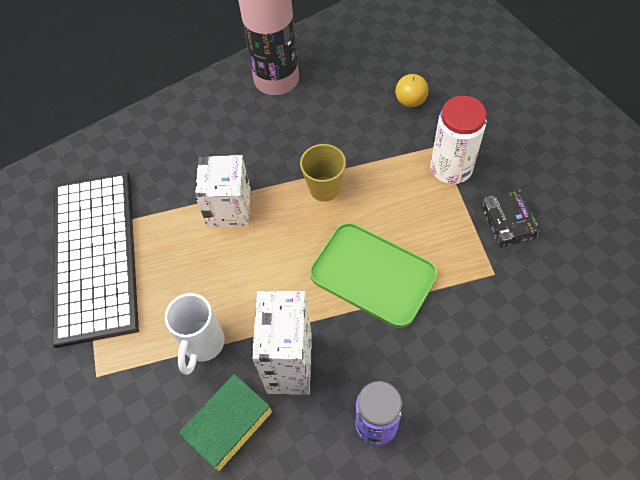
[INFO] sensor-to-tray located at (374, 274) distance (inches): 41.3
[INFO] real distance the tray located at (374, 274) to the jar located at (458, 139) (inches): 9.8
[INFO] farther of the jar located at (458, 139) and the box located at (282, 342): jar
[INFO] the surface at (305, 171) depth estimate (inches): 42.9
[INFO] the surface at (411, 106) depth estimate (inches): 47.0
